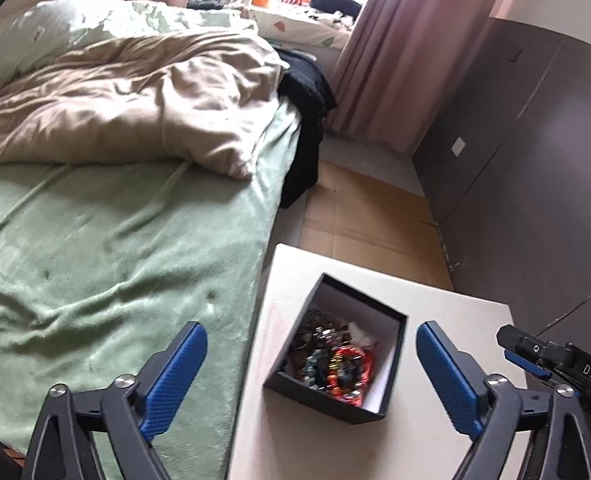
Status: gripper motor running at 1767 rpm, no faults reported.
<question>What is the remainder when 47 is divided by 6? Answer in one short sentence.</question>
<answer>The remainder is 5.</answer>
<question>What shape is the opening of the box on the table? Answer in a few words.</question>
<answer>Rectangular</answer>
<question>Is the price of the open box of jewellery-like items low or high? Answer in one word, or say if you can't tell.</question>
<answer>Unknown</answer>
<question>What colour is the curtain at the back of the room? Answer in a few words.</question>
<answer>Dusty pink</answer>
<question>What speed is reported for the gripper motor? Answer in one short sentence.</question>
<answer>The gripper motor is running at 1767 rpm.</answer>
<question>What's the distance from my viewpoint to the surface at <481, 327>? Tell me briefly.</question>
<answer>35.1 centimeters from the camera.</answer>
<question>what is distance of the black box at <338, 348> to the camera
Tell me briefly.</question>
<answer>I'd say 24.4 centimeters.</answer>
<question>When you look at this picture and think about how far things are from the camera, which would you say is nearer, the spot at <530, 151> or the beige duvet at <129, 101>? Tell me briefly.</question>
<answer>The beige duvet, by the look of it.</answer>
